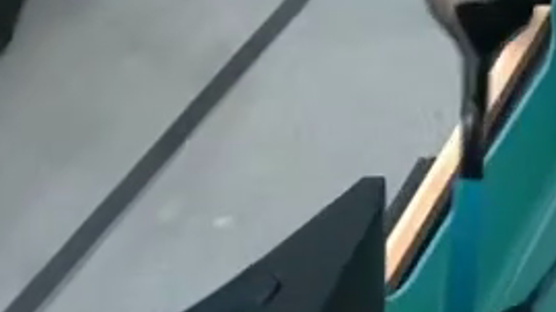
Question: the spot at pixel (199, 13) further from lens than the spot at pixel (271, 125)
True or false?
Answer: True.

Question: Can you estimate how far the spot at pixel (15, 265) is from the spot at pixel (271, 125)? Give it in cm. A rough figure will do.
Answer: 66

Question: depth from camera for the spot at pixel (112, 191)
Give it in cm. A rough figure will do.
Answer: 174

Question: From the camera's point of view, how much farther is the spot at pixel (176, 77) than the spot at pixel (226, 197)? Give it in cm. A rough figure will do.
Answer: 30

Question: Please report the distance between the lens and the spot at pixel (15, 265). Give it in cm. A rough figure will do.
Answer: 173

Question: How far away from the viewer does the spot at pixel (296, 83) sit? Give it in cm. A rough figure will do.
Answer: 171

